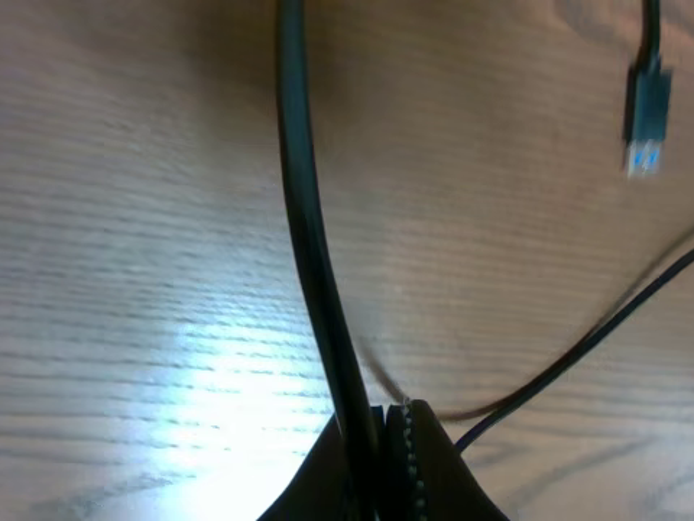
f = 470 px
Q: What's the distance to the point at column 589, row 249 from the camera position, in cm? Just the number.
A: 19.5
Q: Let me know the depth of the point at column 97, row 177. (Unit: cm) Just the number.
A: 15.0
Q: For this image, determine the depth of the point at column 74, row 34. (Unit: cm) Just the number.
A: 13.8
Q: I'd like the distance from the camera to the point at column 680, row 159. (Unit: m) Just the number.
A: 0.192
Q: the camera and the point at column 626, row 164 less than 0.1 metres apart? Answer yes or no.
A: no
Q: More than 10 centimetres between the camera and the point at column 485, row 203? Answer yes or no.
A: yes
